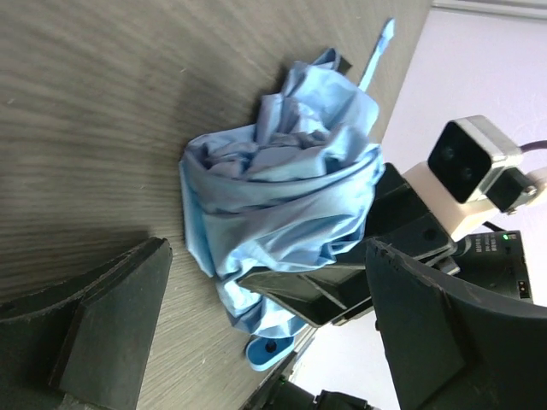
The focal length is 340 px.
Distance of pixel (388, 356) from the lens? A rough figure will do. Reply in plain English. 0.12 meters.
Tell me the distance between the umbrella at (282, 201) and pixel (508, 172). A rough figure will do. Reply in plain English. Close to 0.14 meters.
How far off is pixel (284, 109) from pixel (353, 202)? A rough figure will do. Reply in plain English. About 0.08 meters.
Give me the range from the camera to the umbrella at (282, 201). A rough figure will do. Reply in plain English. 0.14 meters, roughly.
distance from camera to pixel (284, 109)? A rough figure will do. Reply in plain English. 0.19 meters, roughly.
Distance between pixel (509, 372) and pixel (485, 319) please
A rough figure will do. Reply in plain English. About 0.01 meters, straight-line.
